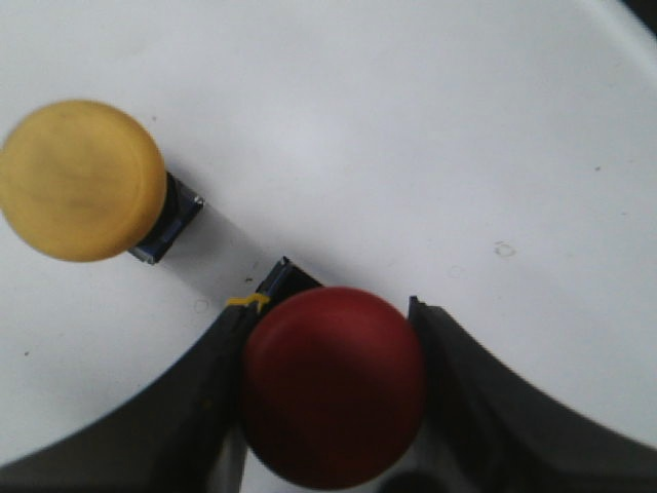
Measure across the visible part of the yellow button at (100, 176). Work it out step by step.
Physical size ≈ 3.8 cm
Edge pixels: (40, 252), (141, 126)
Apparent size = √((141 − 40)² + (252 − 126)²) = 161 px
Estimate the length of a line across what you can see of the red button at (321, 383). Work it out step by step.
Physical size ≈ 3.7 cm
Edge pixels: (242, 351), (419, 424)
Apparent size = √((419 − 242)² + (424 − 351)²) = 191 px
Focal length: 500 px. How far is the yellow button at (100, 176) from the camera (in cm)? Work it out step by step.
Distance from the camera = focal length × physical size ÷ apparent size = 500 × 3.8 ÷ 161 = 11.8 cm
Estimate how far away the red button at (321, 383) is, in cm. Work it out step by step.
Distance from the camera = focal length × physical size ÷ apparent size = 500 × 3.7 ÷ 191 = 9.7 cm
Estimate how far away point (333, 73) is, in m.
0.205
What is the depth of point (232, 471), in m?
0.088
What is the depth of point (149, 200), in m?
0.123
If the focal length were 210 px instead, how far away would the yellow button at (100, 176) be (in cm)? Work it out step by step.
Distance from the camera = focal length × physical size ÷ apparent size = 210 × 3.8 ÷ 161 = 5.0 cm
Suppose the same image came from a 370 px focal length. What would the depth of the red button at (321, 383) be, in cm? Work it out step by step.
Distance from the camera = focal length × physical size ÷ apparent size = 370 × 3.7 ÷ 191 = 7.2 cm
